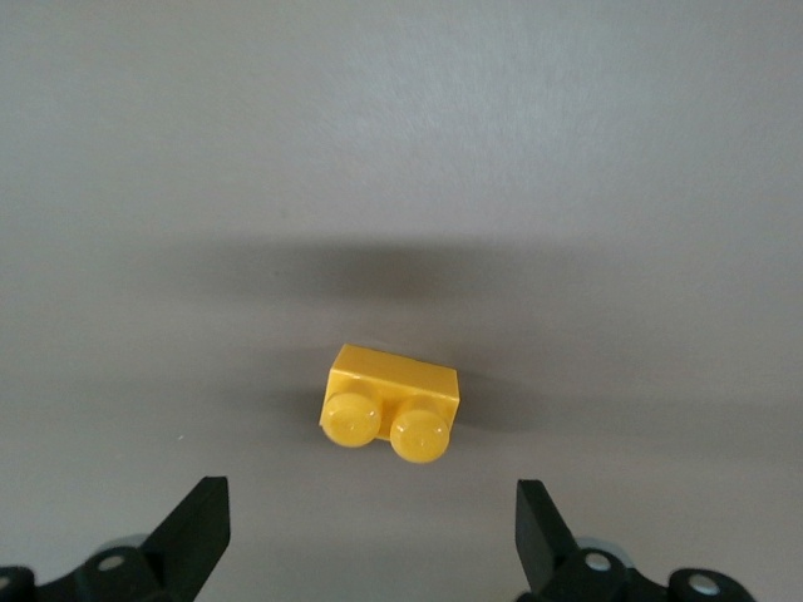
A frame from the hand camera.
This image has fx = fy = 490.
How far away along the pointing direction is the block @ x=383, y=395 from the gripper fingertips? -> approx. 6.5 cm
